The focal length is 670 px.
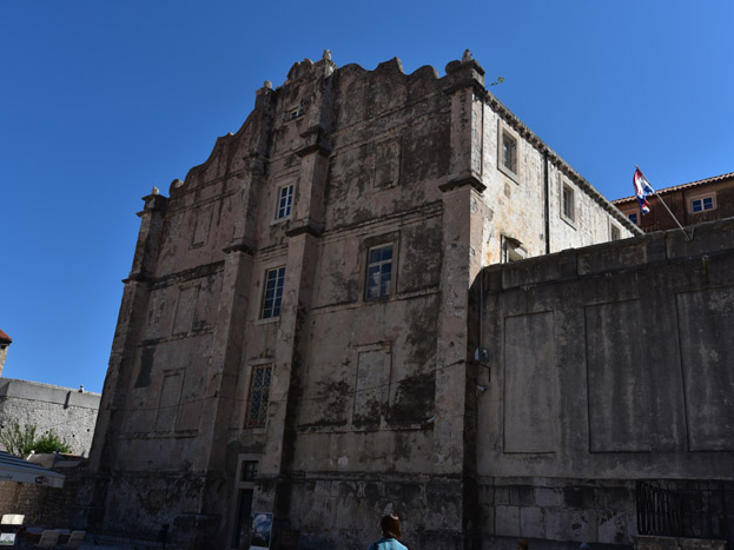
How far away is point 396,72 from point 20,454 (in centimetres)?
2978

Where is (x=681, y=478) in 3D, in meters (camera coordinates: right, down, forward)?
(6.35, 4.11, 13.47)

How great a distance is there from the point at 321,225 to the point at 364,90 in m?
5.14

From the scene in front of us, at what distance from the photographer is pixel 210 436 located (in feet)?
72.9

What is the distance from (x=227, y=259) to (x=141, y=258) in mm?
6646

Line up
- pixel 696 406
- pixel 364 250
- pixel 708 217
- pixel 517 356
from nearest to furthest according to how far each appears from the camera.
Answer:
pixel 696 406 < pixel 517 356 < pixel 364 250 < pixel 708 217

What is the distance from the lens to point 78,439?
142ft

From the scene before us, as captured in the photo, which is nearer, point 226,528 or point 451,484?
point 451,484

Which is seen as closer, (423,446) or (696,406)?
(696,406)

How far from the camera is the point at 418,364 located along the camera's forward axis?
18347 millimetres

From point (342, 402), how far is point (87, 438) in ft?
100

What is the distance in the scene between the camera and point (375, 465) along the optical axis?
59.6ft

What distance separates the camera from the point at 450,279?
59.3ft

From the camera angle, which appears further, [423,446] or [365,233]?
[365,233]

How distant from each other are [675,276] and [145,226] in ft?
75.9

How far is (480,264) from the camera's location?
18299 millimetres

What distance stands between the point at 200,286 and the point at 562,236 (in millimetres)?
13989

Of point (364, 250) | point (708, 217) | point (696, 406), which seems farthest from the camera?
point (708, 217)

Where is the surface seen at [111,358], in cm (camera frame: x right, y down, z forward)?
(-1076, 352, 2832)

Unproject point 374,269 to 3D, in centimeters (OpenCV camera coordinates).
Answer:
(22, -18, 2081)

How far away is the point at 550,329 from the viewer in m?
16.4

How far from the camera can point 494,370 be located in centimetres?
1711

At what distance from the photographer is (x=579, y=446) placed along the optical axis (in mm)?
15025
